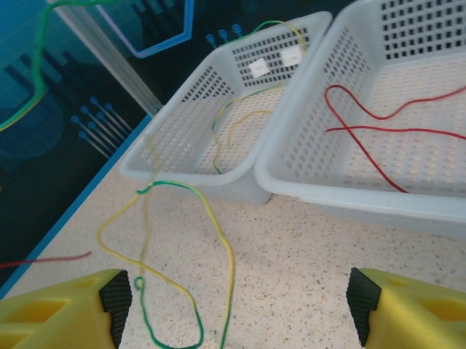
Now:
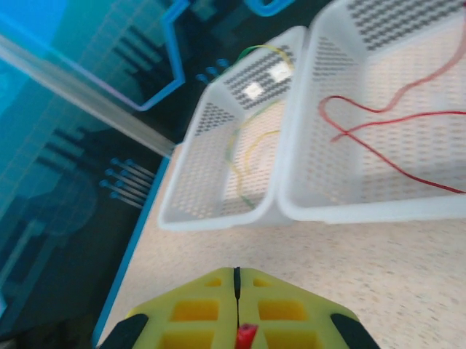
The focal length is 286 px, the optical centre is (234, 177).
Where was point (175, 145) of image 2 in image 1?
[161, 106]
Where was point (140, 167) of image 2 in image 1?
[119, 116]
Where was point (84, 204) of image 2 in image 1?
[46, 134]
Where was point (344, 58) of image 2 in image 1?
[359, 57]
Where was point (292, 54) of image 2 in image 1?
[310, 40]
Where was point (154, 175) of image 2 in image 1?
[131, 130]
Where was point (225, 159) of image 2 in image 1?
[209, 128]
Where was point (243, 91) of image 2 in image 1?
[248, 66]
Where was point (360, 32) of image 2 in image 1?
[383, 37]
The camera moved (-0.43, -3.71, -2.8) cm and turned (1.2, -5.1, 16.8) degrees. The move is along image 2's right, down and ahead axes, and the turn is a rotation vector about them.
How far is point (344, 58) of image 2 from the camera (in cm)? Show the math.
Match in image 1: (359, 57)
Lens distortion: small
With the camera's turn undone = (359, 57) rotated by (-1.2, 5.1, -16.8) degrees = (348, 24)
Parallax in y = 24 - 58 = -34 px
Pixels from centre = 24 - 177 = -153 px
Depth = (focal length · move down - pixels from centre · move ahead) / parallax = (286 · (-3.71) - (-153) · (-2.8)) / (-34) = (-1061.06 - 428.4) / (-34) = -1489.46 / (-34) = 43.8 cm
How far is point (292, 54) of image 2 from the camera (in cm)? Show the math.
Match in image 1: (310, 40)
Lens distortion: small
With the camera's turn undone = (310, 40) rotated by (-1.2, 5.1, -16.8) degrees = (294, 24)
Parallax in y = 24 - 54 = -30 px
Pixels from centre = 24 - 177 = -153 px
Depth = (focal length · move down - pixels from centre · move ahead) / parallax = (286 · (-3.71) - (-153) · (-2.8)) / (-30) = (-1061.06 - 428.4) / (-30) = -1489.46 / (-30) = 49.6 cm
